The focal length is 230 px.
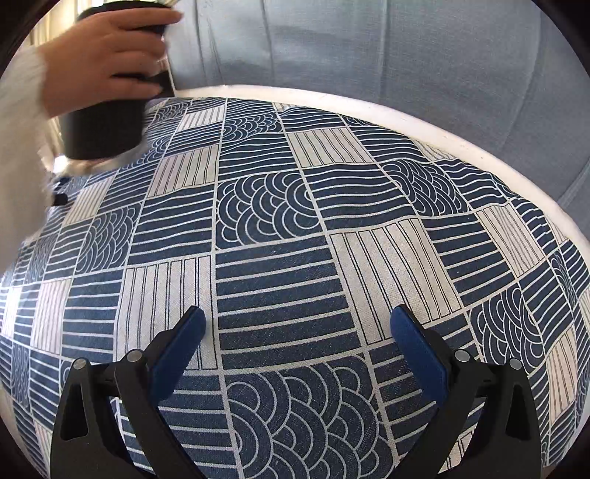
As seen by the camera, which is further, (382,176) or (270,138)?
(270,138)

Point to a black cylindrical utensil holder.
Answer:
[107, 125]

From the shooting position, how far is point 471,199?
6.43 inches

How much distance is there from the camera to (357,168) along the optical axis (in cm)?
18.8

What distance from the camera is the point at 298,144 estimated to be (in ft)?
0.699

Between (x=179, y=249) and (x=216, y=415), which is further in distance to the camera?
(x=179, y=249)

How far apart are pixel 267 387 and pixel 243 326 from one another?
0.113 feet

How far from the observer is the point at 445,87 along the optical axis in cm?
19.1

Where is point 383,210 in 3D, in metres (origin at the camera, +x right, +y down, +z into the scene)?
(0.066, -0.026, 0.157)

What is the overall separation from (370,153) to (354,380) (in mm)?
197

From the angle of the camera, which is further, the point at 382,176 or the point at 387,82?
the point at 387,82

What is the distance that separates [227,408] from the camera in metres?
0.085

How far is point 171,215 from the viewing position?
0.528ft

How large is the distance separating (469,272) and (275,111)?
0.965 feet

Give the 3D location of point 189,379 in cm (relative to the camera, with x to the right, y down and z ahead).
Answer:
(-5.4, 6.9, 9.2)

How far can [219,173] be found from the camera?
0.621 ft

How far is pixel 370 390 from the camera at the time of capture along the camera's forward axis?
89 mm

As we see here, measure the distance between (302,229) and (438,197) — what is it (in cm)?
12.6
